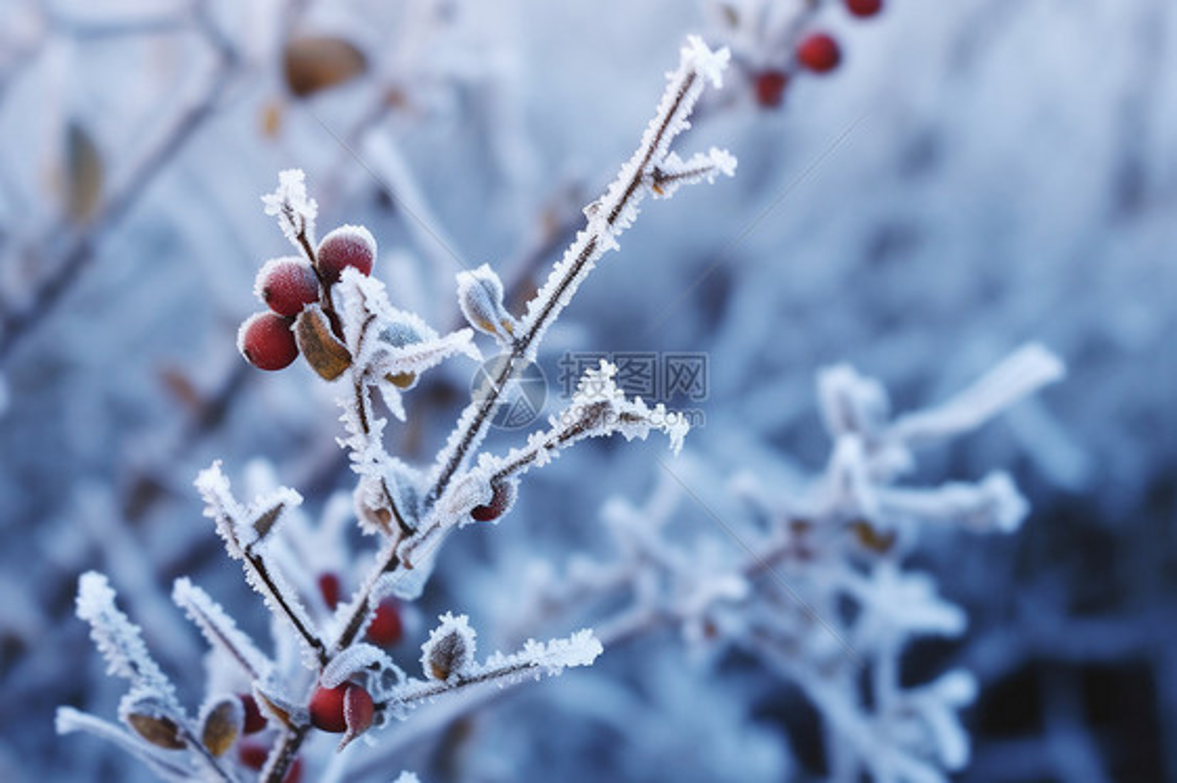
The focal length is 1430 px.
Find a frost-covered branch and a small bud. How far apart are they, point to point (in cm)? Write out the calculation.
Frost-covered branch: at (600, 239), depth ≈ 19.3 cm
Small bud: at (321, 344), depth ≈ 19.8 cm
Gap across the image ≈ 4.1 cm
Depth gap = 19.8 - 19.3 = 0.5 cm
Straight-line distance = sqrt(gap across the image^2 + depth gap^2) = sqrt(4.1^2 + 0.5^2) = 4.1 cm
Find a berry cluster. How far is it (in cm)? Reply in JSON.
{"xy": [300, 294], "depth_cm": 19.8}
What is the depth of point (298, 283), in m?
0.198
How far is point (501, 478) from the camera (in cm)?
19.9
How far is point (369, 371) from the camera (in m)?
0.194
